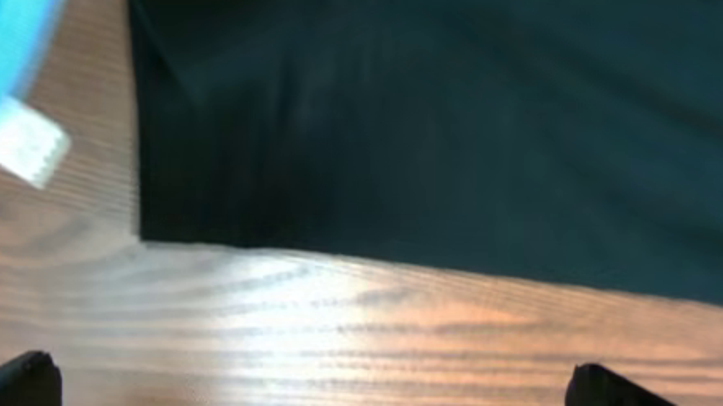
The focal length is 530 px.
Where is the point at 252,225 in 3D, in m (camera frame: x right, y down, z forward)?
(-0.046, 0.009, 0.218)

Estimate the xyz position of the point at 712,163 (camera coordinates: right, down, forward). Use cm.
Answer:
(14.8, -1.7, 23.6)

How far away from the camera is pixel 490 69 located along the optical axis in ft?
0.68

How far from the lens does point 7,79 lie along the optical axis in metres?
0.17

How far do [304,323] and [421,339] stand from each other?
0.189 feet

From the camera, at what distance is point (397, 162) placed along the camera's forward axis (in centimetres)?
21.7

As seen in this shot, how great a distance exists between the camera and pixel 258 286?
0.758 feet

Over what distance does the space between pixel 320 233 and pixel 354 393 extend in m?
0.09

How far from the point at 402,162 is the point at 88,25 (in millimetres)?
127

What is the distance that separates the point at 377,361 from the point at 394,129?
4.57 inches

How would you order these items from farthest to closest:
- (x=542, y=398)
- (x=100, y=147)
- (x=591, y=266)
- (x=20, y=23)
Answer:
1. (x=542, y=398)
2. (x=591, y=266)
3. (x=100, y=147)
4. (x=20, y=23)

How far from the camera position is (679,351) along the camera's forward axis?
0.939 feet

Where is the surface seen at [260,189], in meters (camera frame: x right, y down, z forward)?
(-0.041, -0.005, 0.212)

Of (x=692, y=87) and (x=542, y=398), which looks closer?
(x=692, y=87)

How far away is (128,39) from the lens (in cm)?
18.1

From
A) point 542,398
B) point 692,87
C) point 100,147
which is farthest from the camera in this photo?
point 542,398

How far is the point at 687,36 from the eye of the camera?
0.21 meters

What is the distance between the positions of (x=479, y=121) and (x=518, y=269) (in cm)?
7.5

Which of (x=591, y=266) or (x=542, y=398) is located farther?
(x=542, y=398)

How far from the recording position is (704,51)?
211 millimetres

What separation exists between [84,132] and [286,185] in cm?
8.0

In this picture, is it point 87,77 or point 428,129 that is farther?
point 428,129

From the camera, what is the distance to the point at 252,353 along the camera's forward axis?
246 millimetres
